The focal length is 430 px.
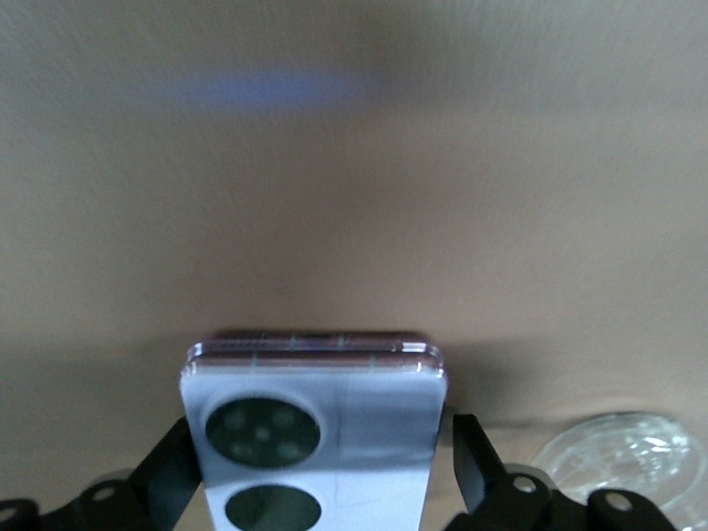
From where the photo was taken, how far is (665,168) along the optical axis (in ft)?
0.327

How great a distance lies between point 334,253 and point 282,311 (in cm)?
2.3

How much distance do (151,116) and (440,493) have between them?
0.515 feet

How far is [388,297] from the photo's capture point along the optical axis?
11.5cm

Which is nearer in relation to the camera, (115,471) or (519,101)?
(519,101)

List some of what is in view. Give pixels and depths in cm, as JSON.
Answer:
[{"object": "small square pale-lavender folded phone", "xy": [314, 441], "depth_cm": 12.9}]

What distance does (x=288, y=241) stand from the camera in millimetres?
106

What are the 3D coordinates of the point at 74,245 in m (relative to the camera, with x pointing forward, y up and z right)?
(0.104, 0.005, -0.069)

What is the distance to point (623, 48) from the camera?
87 mm

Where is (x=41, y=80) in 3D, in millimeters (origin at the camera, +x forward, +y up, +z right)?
(85, 38, -64)

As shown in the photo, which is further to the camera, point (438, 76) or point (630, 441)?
point (630, 441)

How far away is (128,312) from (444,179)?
0.089 metres

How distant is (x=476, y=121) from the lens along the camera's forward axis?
3.66 inches

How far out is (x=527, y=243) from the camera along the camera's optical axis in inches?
4.27

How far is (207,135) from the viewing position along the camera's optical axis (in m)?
0.092

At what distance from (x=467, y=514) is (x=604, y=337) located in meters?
0.070

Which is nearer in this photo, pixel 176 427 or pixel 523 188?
pixel 523 188

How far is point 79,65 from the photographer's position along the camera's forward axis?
85 millimetres
